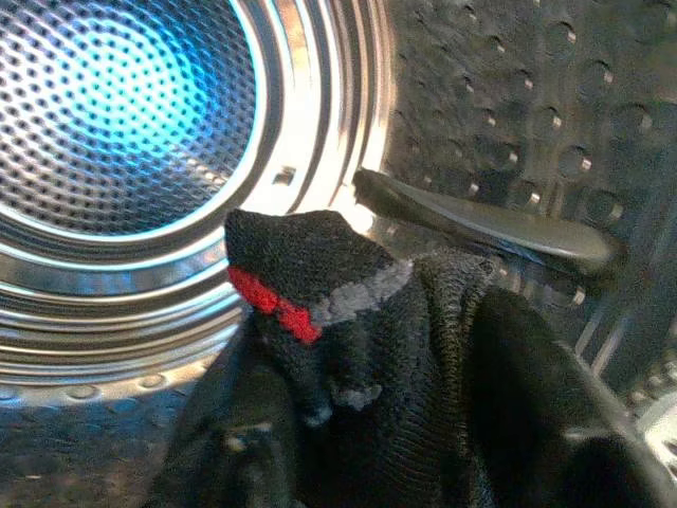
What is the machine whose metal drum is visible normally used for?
It is normally used for laundering or drying clothes.

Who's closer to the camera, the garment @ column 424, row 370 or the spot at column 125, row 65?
garment @ column 424, row 370

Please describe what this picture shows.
A dark knitted fabric item with red and grey patches is held between two dark, blurry gripper fingers inside a shiny metal drum with a perforated round panel at the back.

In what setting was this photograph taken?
Inside a metal dryer or washer drum

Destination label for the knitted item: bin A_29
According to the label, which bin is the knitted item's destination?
Bin A_29

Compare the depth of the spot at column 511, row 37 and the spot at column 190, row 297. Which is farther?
spot at column 190, row 297

